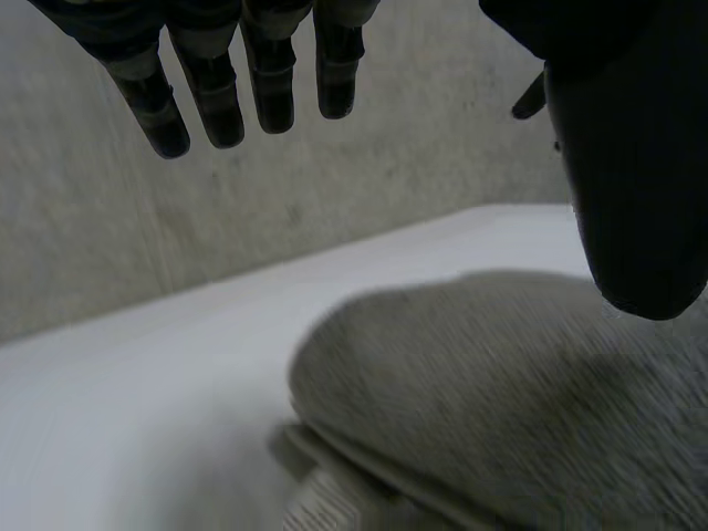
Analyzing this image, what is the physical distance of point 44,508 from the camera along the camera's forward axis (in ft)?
0.692

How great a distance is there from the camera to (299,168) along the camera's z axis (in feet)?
2.273

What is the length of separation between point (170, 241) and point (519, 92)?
786 mm

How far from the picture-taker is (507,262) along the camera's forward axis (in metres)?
0.497

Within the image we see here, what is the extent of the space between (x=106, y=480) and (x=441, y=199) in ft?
2.460

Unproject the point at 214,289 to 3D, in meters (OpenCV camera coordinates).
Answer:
(-0.197, 0.028, 0.606)

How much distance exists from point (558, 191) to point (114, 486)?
1.093 meters

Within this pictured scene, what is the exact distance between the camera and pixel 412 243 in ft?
2.208

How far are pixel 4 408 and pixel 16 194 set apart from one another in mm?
289

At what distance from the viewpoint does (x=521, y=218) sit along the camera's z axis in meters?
0.740

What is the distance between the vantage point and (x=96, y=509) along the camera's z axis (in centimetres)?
20.4

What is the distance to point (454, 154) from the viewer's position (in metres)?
0.865

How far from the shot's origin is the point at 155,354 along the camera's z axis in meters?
0.392

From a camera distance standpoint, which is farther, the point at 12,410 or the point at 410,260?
the point at 410,260

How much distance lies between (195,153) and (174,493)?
50.1 centimetres

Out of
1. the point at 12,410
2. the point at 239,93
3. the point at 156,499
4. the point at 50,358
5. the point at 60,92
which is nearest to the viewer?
the point at 156,499

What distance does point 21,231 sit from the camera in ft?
1.679

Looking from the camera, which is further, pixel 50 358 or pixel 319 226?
pixel 319 226

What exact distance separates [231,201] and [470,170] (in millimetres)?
503

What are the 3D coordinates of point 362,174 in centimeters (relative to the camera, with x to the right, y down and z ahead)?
(1.3, -16.5, 75.7)

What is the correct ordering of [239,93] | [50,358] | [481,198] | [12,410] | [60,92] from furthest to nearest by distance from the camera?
[481,198]
[239,93]
[60,92]
[50,358]
[12,410]

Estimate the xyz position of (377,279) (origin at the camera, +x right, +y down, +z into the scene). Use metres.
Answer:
(0.027, 0.012, 0.514)
